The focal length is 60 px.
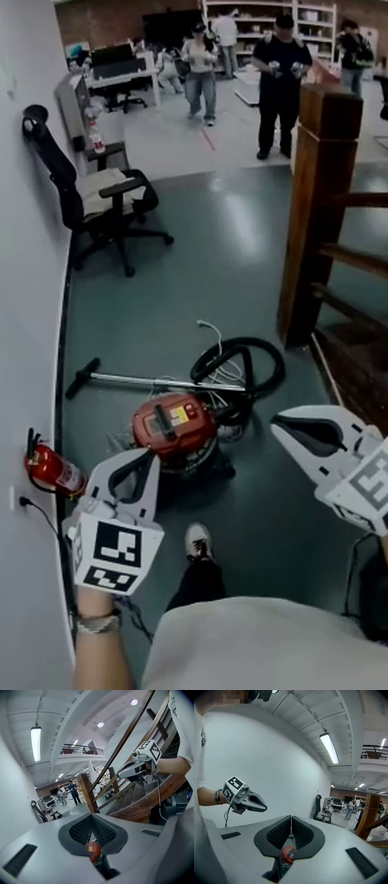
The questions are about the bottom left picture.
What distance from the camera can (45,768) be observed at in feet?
8.243

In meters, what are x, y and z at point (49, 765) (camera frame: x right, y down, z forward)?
(-2.213, -1.045, 2.088)

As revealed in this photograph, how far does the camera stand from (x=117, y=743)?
61.36 inches

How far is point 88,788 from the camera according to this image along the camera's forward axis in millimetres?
1126

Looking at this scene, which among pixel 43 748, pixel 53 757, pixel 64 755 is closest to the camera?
pixel 43 748

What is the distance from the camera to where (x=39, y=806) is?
166.6cm

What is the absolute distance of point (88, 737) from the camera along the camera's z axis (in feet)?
14.337

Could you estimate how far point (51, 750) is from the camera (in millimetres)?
1435

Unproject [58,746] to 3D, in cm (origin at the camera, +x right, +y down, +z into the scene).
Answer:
(-108.8, -119.6, 120.5)

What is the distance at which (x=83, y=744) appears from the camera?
484.3 cm

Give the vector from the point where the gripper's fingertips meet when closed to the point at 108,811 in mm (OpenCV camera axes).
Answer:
(334, 607, 1372)

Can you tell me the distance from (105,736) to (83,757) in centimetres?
436.8

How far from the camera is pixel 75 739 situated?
3.882 m

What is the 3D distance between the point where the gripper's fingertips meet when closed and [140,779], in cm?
22.8

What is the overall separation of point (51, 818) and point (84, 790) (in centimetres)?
126.6

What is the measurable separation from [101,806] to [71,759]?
302.0cm

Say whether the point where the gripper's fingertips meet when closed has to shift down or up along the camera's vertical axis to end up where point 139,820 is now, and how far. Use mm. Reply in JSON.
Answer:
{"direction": "down", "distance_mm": 506}

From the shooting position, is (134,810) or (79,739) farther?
(79,739)

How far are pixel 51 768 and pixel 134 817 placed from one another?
3925 mm

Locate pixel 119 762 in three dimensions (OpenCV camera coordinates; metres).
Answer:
(0.784, -0.819, 1.840)

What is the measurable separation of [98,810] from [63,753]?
3617 mm

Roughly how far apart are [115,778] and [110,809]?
117.7 cm

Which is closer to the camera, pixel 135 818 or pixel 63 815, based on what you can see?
pixel 135 818

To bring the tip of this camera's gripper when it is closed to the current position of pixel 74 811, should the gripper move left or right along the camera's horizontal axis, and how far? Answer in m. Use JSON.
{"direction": "left", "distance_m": 0.964}

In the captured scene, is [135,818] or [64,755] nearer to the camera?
[135,818]

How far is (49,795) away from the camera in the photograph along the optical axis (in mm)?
3966

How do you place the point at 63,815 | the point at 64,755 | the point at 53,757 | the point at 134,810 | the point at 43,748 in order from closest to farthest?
the point at 134,810
the point at 43,748
the point at 53,757
the point at 63,815
the point at 64,755
